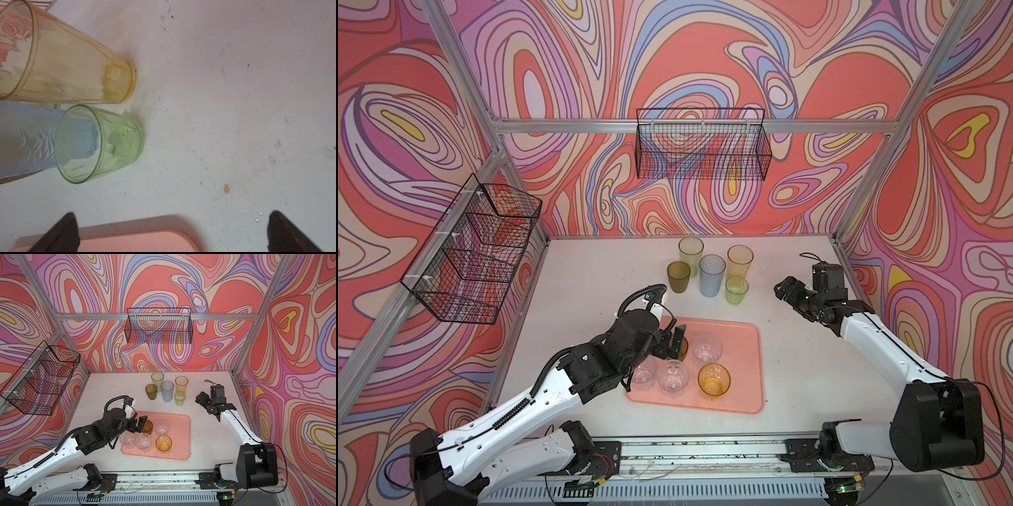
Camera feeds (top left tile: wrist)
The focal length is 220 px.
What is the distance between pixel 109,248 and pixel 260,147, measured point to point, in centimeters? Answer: 22
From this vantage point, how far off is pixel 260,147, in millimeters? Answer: 210
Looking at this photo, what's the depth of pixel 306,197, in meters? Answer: 0.19
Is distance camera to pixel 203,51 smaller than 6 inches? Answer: No.
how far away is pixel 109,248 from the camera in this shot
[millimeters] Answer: 298
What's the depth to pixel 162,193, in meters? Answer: 0.26
